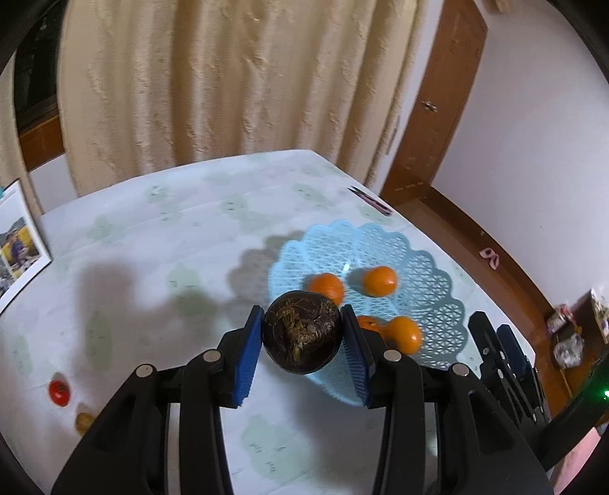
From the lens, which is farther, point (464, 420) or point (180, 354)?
point (180, 354)

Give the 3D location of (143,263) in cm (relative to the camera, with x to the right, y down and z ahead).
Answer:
(-19.7, 1.5, 24.3)

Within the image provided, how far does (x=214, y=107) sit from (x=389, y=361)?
71.1cm

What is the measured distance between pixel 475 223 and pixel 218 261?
2.470 m

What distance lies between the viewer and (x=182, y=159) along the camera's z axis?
22.21 inches

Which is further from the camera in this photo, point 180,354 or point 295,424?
point 180,354

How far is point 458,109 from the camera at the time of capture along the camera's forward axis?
57.77 inches

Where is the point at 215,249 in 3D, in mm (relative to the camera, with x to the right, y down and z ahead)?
(-110, -3, 283)

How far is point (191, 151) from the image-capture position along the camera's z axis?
518 mm

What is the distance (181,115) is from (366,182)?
84.4cm

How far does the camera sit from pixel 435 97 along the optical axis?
3.836 feet

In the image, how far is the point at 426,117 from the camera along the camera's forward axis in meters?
1.277

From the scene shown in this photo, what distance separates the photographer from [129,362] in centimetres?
16.2

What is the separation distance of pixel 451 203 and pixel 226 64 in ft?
7.729

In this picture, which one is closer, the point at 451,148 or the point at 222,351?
the point at 222,351

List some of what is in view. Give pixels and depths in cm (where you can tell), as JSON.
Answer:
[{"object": "small red tomato-like fruit", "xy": [59, 392]}, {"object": "dark brown round fruit", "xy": [301, 332], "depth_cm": 9.5}]

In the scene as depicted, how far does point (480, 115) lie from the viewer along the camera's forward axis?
56.03 inches

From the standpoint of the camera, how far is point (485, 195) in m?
1.705
